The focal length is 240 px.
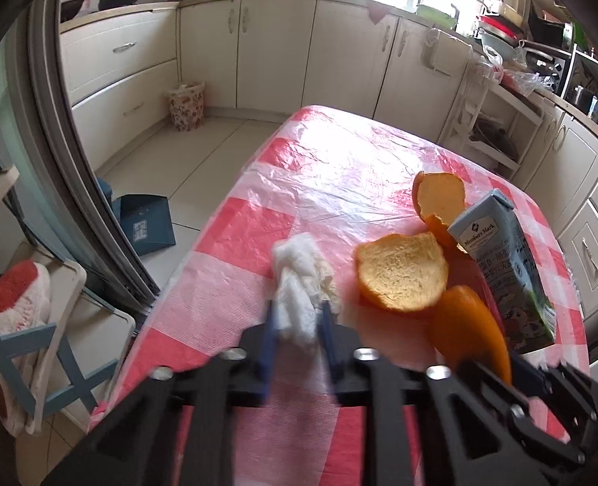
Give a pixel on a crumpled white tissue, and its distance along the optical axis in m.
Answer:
(299, 275), 0.129 m

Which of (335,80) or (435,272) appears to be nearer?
(435,272)

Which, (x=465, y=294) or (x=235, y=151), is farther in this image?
(x=235, y=151)

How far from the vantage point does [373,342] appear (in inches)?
4.91

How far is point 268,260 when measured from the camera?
0.493 ft

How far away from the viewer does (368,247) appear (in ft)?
0.471

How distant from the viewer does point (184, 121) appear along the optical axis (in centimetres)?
105.8

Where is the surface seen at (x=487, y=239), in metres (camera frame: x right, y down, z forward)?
(0.118, -0.003, 0.117)

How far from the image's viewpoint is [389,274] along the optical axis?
135 millimetres

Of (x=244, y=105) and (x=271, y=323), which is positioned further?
(x=244, y=105)

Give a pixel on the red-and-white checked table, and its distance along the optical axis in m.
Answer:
(335,169), 0.227 m

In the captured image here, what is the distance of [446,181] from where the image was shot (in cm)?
18.1

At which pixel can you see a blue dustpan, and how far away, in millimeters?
(144,224), 670 millimeters

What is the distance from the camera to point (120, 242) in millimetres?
380

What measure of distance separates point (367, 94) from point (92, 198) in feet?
3.779

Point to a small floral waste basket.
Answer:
(186, 106)

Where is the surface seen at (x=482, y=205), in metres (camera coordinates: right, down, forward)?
(0.116, -0.024, 0.118)

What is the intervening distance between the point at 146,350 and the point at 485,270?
0.676ft

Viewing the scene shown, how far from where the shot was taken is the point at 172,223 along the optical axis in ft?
2.266

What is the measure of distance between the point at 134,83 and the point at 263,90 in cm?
67.0

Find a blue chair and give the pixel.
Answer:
(24,343)

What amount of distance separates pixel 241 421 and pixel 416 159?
325mm
